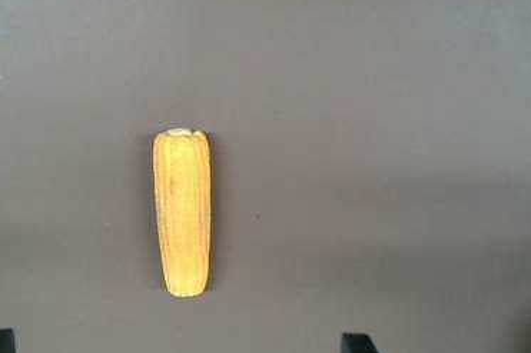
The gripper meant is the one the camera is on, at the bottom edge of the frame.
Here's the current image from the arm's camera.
| sideways move to the corn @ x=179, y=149 | 2.1 centimeters to the left |
| the corn approach-axis distance ahead of gripper | 32.6 centimeters |
